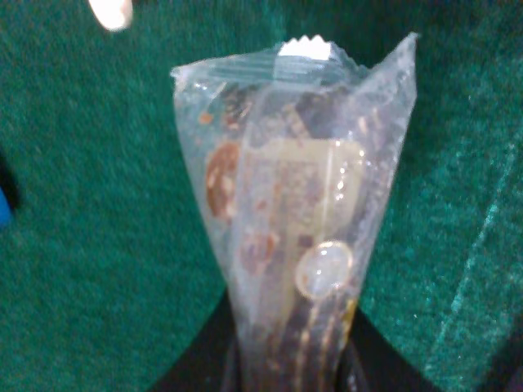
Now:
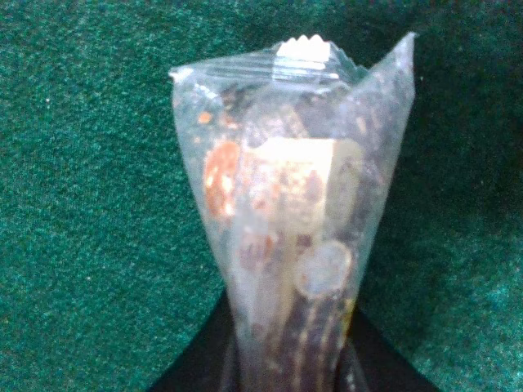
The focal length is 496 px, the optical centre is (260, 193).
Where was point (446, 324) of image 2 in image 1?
[381, 278]
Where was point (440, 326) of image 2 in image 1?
[377, 280]
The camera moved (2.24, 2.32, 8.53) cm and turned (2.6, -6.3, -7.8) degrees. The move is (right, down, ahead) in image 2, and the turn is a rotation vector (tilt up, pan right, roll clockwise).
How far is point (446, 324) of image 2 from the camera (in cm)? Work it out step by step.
In image 1: (381, 278)
Lens distortion: small
With the camera's turn undone = (381, 278) rotated by (-2.6, 6.3, 7.8) degrees = (427, 325)
Shift in x = 427 - 446 = -19 px
Pixels from centre = 427 - 260 = 167 px
Depth = (focal length · move right - pixels from centre · move ahead) / shift = (496 · 2.24 - 167 · 8.53) / (-19) = (1111.04 - 1424.51) / (-19) = -313.47 / (-19) = 16.5 cm
